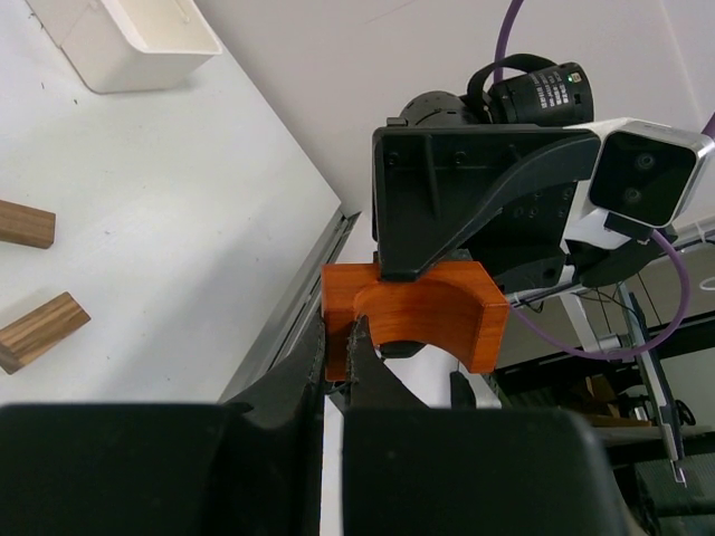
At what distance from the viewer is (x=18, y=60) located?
421 millimetres

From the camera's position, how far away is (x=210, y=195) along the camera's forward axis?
55.9 cm

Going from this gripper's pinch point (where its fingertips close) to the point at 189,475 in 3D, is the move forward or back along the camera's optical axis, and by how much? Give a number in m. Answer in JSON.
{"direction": "back", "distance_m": 0.116}

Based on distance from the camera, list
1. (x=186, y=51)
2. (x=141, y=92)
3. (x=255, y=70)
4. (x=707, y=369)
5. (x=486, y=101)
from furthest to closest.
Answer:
(x=707, y=369)
(x=255, y=70)
(x=141, y=92)
(x=186, y=51)
(x=486, y=101)

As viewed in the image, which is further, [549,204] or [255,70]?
[255,70]

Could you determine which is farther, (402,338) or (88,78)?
(88,78)

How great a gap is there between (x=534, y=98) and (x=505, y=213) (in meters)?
0.093

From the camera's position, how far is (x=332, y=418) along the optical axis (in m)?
0.040

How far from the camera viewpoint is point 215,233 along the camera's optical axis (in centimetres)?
54.1

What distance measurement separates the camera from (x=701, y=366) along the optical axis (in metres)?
2.429

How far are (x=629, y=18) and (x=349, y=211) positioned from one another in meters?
0.518

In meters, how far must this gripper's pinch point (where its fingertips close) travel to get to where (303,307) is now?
0.478

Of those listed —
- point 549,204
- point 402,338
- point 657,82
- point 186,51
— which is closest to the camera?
point 402,338

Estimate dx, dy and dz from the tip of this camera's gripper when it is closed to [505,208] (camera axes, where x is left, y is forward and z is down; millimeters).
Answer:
(-82, 74, -49)

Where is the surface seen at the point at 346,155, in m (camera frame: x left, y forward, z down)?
(0.019, 0.790, -0.209)

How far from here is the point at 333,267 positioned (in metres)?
0.156

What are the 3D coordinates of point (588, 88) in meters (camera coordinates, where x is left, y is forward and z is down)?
(-0.143, 0.269, -0.114)

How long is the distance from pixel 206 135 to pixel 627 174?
1.730 feet

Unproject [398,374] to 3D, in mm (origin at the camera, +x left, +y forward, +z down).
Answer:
(-68, 731, 171)

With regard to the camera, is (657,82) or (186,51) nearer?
(186,51)

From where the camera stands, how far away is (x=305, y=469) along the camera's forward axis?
7.0cm

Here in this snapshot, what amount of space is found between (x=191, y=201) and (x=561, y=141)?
44.8 centimetres

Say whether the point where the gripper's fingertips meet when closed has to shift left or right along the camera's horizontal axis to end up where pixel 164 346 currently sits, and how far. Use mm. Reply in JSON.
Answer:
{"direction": "left", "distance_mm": 183}

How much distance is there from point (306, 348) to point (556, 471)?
0.085 meters

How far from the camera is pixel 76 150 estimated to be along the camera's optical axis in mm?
434

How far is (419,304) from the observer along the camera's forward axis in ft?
0.513

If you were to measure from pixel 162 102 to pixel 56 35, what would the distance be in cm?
12.4
